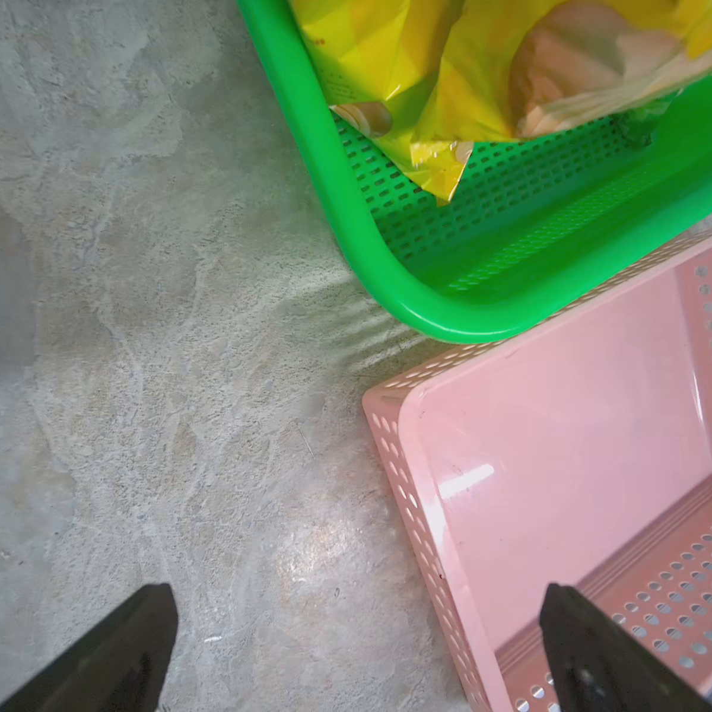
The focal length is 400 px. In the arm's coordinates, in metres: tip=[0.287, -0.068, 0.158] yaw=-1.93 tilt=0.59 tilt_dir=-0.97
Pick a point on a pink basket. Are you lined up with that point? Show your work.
Pink basket: at (591, 453)
Where the gripper would land: (273, 465)
Error right in the picture ≈ 0.250 m
Error up in the picture ≈ -0.012 m (as if seen from straight overhead; perspective puts the point's pixel above the landing spot)
Picture right, in the arm's axes = (cos(yaw), sin(yaw)) = (cos(-1.93), sin(-1.93)) = (-0.352, -0.936)
Picture up, in the arm's axes = (-sin(yaw), cos(yaw)) = (0.936, -0.352)
Move = error right × picture right + error up × picture up = 0.250 × (-0.352, -0.936) + (-0.012) × (0.936, -0.352) = (-0.099, -0.230) m
New position = tip + move = (0.287, -0.068) + (-0.099, -0.230) = (0.188, -0.298) m
Length of the move = √((-0.099)² + (-0.230)²) = 0.250 m
Lined up (within 0.02 m)? 0.250 ≥ 0.02, so no
